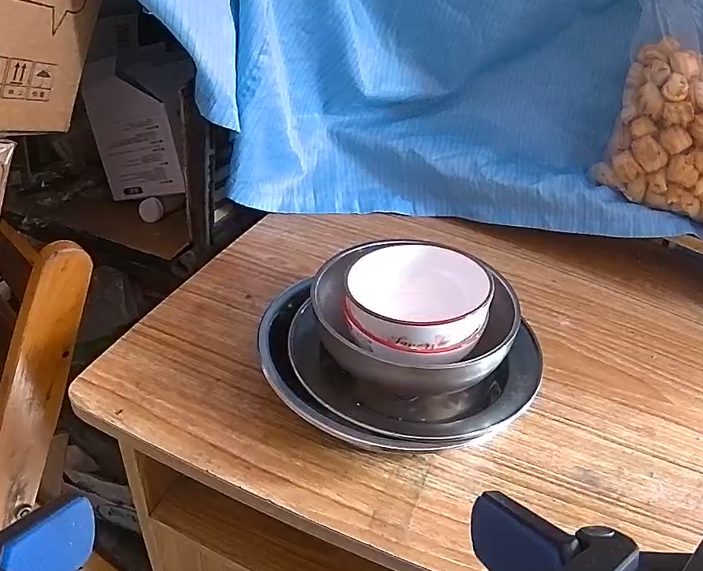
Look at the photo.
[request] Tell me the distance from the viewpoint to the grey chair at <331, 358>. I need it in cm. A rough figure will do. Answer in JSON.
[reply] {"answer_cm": null}
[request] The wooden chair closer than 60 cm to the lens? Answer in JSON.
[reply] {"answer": true}
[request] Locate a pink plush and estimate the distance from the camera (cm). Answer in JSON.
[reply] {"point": null, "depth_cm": null}
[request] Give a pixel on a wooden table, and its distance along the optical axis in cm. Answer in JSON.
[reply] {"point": [630, 380], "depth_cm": 42}
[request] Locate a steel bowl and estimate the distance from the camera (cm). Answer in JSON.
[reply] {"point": [418, 385], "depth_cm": 32}
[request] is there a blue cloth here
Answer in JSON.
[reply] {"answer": true}
